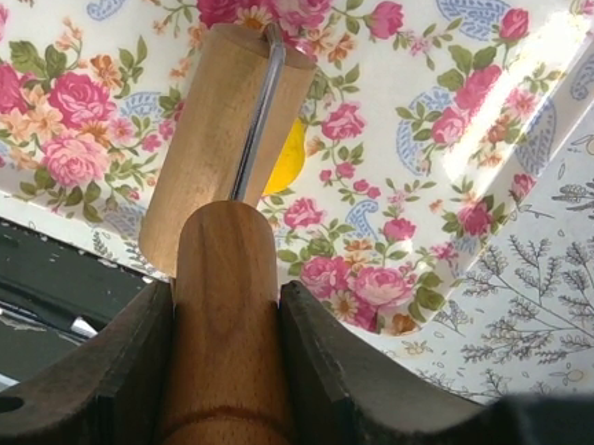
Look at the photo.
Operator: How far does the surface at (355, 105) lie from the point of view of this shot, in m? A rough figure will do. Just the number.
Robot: 0.28
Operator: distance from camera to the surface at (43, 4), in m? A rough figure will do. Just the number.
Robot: 0.26
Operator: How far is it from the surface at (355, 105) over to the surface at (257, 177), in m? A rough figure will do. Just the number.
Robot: 0.08
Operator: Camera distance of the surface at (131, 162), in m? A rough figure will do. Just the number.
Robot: 0.30
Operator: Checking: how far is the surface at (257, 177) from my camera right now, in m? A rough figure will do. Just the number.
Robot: 0.22
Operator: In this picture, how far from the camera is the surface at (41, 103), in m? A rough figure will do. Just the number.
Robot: 0.28
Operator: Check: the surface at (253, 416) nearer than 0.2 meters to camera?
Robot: yes
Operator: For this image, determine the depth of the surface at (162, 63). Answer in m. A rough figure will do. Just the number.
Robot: 0.27
